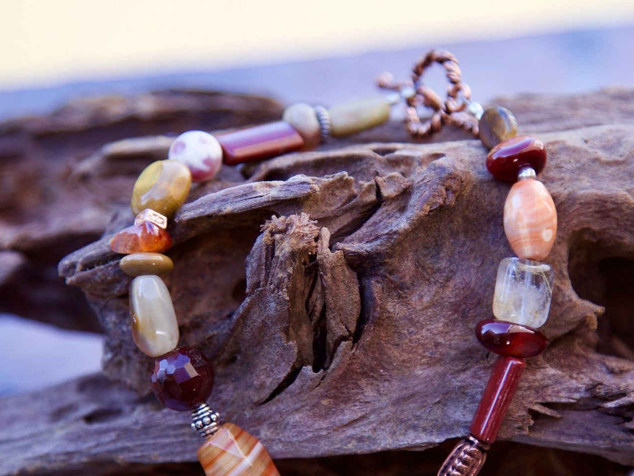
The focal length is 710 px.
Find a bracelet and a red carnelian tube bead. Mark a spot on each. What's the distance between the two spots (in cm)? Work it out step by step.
Bracelet: pixel (500, 333), depth ≈ 10.0 cm
Red carnelian tube bead: pixel (259, 143), depth ≈ 11.9 cm
Offset across the image ≈ 4.8 cm
Depth offset = 11.9 - 10.0 = 1.9 cm
Total distance = √(offset across the image² + depth offset²) = √(4.8² + 1.9²) = 5.2 cm
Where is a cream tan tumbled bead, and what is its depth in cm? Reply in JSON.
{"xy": [152, 316], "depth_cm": 10.6}
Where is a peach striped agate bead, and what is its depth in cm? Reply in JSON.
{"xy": [238, 465], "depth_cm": 10.7}
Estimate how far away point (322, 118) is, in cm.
12.6
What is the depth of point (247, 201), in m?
0.104
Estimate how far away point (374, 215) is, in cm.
10.6
